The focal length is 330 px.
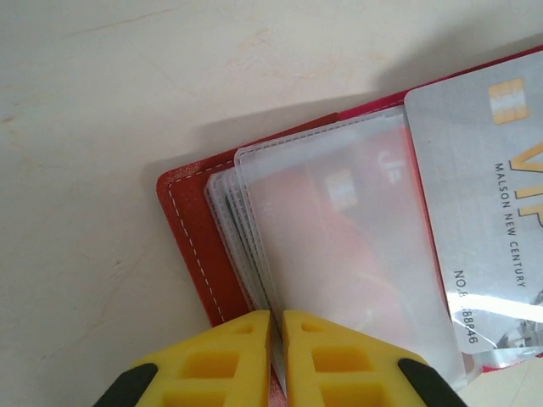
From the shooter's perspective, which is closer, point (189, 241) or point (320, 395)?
point (320, 395)

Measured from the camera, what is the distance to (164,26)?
91mm

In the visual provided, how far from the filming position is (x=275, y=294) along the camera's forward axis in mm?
92

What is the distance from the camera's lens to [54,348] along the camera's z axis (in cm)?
8.9

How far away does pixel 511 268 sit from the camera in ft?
0.329

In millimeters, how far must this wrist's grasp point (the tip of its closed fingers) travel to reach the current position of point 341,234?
32

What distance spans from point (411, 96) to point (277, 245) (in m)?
0.058

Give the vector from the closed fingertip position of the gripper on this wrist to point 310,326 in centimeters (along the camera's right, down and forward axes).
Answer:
(0.8, -0.5, -1.3)

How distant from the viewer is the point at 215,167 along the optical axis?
0.307 ft

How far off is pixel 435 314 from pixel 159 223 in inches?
3.48

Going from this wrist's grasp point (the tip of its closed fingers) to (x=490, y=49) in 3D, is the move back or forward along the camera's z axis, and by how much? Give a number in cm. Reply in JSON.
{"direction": "forward", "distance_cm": 2.5}

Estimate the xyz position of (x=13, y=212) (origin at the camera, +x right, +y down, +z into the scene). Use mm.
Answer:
(-66, 2, 84)

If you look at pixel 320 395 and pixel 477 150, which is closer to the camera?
pixel 320 395

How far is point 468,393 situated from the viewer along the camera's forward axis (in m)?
0.126

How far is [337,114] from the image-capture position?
10.4 cm

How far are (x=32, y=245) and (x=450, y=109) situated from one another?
0.120 m

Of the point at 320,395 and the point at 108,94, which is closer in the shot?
the point at 320,395

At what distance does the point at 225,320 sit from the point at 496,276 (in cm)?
8.3

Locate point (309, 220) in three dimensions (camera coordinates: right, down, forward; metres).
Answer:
(0.010, 0.005, 0.091)

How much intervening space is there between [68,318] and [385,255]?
9.0cm

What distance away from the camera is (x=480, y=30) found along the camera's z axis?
117mm

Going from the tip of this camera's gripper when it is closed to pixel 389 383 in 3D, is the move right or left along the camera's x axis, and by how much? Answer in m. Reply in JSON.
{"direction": "right", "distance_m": 0.019}

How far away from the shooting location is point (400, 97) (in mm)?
108

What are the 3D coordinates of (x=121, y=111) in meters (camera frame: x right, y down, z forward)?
(-0.040, -0.025, 0.089)

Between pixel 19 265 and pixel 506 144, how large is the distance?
0.136 metres
